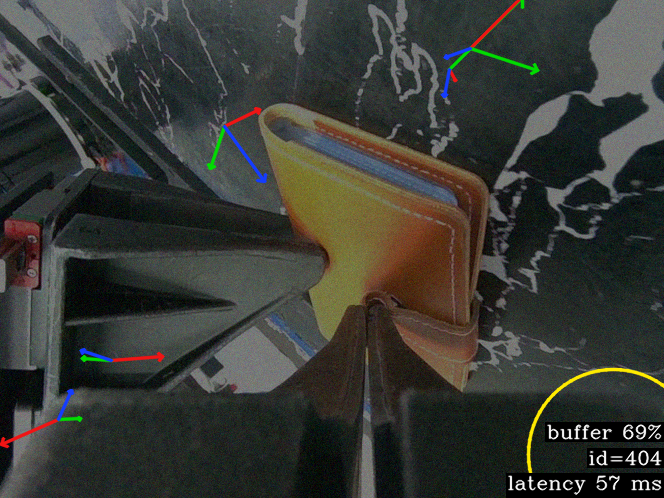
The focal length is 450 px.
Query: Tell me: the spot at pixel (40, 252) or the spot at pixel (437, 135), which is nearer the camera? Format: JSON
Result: {"answer": "spot at pixel (437, 135)"}
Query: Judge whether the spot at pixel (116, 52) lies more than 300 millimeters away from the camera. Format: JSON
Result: {"answer": false}
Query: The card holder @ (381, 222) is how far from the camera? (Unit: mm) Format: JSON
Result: {"answer_mm": 128}
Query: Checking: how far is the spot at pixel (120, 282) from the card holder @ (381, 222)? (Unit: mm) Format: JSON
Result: {"answer_mm": 79}
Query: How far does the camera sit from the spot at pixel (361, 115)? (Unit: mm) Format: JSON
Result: {"answer_mm": 122}
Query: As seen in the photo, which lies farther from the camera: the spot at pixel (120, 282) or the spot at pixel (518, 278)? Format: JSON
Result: {"answer": "spot at pixel (120, 282)"}
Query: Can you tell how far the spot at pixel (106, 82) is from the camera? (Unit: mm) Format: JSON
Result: {"answer_mm": 257}
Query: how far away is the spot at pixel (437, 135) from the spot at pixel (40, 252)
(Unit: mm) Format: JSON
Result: {"answer_mm": 112}
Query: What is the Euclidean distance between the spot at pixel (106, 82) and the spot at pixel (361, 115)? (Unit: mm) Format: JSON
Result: {"answer_mm": 196}
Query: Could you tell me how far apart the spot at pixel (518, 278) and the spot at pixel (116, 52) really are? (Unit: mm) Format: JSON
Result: {"answer_mm": 207}
